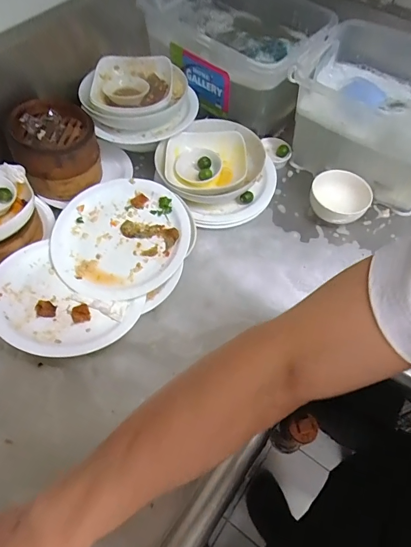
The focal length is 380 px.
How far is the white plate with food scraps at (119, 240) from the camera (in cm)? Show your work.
Edge pixels: (49, 239), (190, 239)
Actual size ≈ 23.8 cm
Size in pixels = 190 − 49 = 141 px
Depth = focal length × actual size / size in pixels = 380 × 23.8 / 141 = 64.1 cm
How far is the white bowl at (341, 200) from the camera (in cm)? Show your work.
Edge pixels: (309, 197), (373, 197)
Actual size ≈ 12.2 cm
Size in pixels = 373 − 309 = 64 px
Depth = focal length × actual size / size in pixels = 380 × 12.2 / 64 = 72.4 cm
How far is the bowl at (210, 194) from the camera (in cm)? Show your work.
Edge pixels: (154, 162), (265, 162)
Actual size ≈ 21.4 cm
Size in pixels = 265 − 154 = 111 px
Depth = focal length × actual size / size in pixels = 380 × 21.4 / 111 = 73.3 cm
